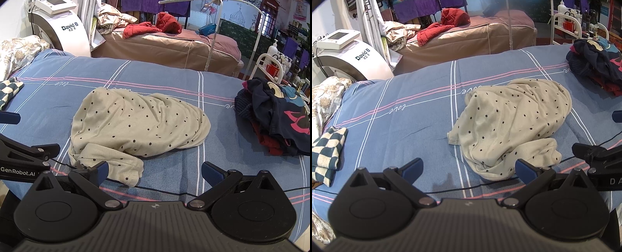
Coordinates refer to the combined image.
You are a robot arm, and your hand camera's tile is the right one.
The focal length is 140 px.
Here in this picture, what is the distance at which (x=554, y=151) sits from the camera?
0.717 ft

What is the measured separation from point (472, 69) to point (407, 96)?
25.1cm

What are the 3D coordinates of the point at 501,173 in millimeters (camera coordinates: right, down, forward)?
(55, 82, 223)

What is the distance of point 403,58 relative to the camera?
1094mm

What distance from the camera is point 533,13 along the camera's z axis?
7.795 feet

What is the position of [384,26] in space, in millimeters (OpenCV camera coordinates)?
(-694, -816, 832)

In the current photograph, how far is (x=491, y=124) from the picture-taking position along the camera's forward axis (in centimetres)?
27.8

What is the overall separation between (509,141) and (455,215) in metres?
0.190

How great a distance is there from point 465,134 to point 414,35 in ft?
4.665

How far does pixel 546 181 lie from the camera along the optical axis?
74mm

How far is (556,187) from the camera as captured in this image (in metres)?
0.077

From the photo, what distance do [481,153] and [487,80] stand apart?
0.857ft

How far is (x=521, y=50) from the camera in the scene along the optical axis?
53.0 cm

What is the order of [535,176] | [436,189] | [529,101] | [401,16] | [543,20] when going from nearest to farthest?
1. [535,176]
2. [436,189]
3. [529,101]
4. [401,16]
5. [543,20]

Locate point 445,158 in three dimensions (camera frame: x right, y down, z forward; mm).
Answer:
(-51, 74, 305)

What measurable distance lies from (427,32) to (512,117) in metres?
1.158

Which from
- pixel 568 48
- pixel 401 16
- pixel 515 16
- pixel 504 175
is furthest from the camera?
pixel 401 16

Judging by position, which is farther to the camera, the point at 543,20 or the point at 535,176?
the point at 543,20

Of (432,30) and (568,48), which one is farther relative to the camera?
(432,30)

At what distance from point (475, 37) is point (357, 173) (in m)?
1.199

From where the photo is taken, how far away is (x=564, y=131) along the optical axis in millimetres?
273

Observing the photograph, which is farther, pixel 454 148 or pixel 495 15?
pixel 495 15

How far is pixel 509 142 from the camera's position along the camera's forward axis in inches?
8.74
